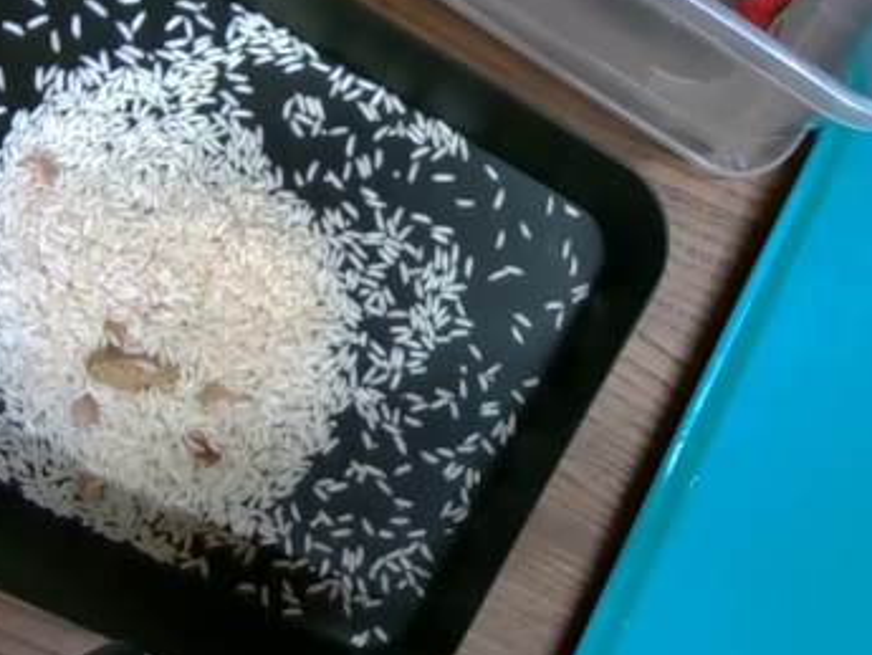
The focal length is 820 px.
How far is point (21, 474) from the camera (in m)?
0.253
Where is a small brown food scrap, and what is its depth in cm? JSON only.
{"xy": [125, 370], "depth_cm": 25.2}
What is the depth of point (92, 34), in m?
0.241
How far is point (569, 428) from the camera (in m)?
0.261
